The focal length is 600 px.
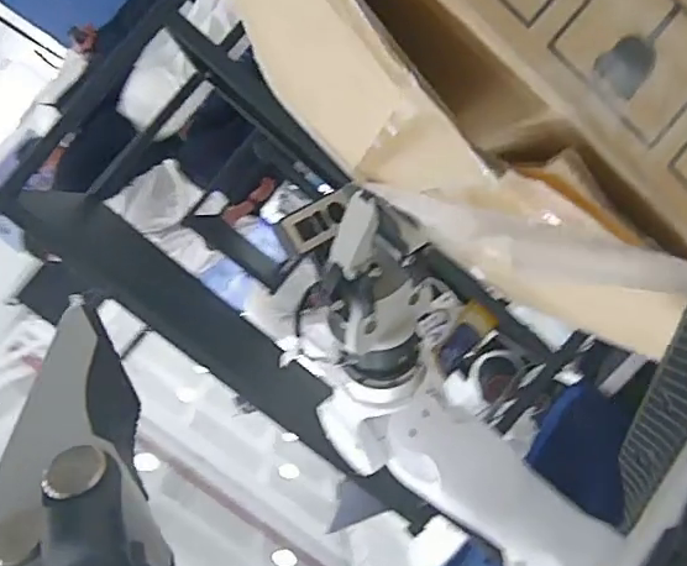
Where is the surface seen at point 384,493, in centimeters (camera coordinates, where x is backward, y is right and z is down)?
(-89.9, 6.0, 31.6)

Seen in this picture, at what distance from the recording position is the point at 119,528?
78 mm

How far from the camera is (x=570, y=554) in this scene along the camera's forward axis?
519mm

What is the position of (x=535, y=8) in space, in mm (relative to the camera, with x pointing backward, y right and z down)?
(-118, 40, -58)

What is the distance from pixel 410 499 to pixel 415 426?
0.47 m

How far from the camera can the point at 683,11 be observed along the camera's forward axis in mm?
118

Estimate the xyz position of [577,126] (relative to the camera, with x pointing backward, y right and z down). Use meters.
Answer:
(-0.122, 0.050, -0.033)

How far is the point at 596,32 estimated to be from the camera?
0.12 m

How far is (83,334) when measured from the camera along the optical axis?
4.44 inches

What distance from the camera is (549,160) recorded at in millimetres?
142

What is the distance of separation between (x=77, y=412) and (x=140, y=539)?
27 mm

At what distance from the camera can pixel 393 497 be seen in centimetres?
89.6

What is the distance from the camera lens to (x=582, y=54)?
120 millimetres

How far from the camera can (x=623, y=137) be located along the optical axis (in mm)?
123
